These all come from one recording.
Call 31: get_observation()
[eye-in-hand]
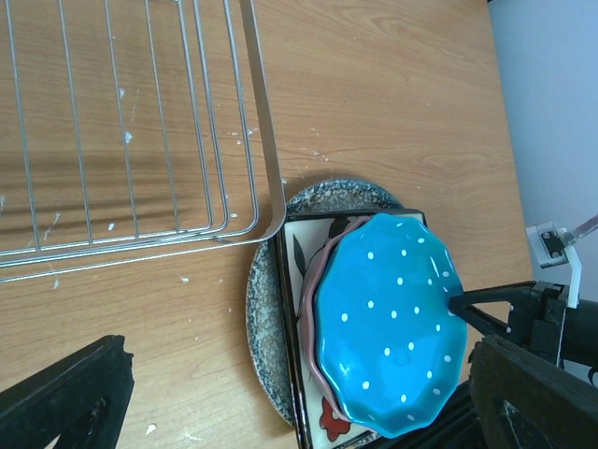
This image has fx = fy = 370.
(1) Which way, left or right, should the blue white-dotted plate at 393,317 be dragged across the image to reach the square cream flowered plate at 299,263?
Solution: Left
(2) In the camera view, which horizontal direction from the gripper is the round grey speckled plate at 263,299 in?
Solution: Left
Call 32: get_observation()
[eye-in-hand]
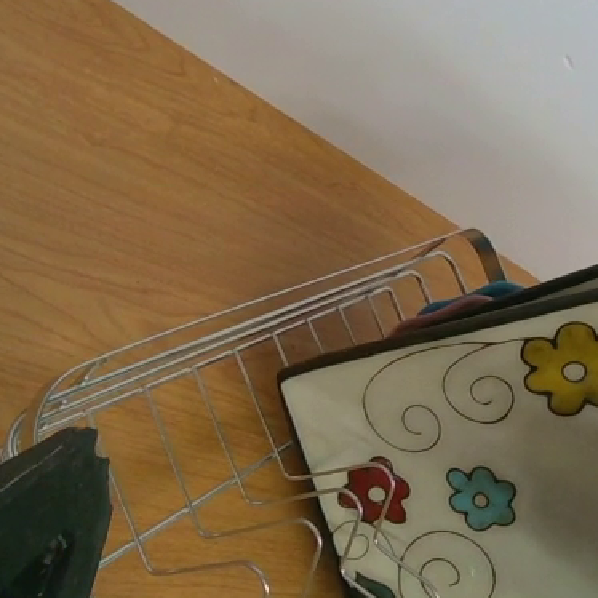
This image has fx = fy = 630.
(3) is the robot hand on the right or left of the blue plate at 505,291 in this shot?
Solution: Left
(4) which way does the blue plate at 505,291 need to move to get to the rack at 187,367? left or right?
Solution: Left
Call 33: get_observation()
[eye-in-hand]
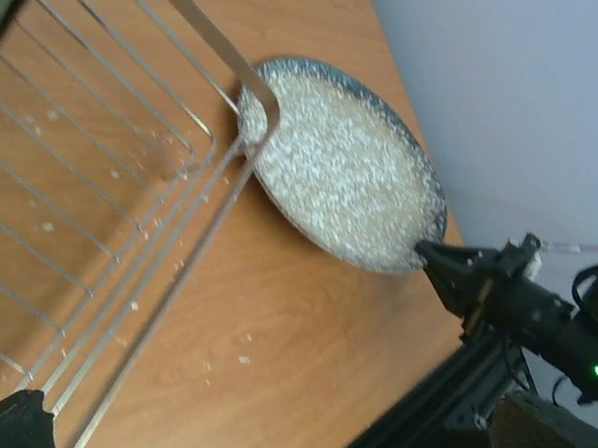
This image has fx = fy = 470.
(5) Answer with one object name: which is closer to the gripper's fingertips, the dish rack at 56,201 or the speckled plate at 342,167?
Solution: The dish rack
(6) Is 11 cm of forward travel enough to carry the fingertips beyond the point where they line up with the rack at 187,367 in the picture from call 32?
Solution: No
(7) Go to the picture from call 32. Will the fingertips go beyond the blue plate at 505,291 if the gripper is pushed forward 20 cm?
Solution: No
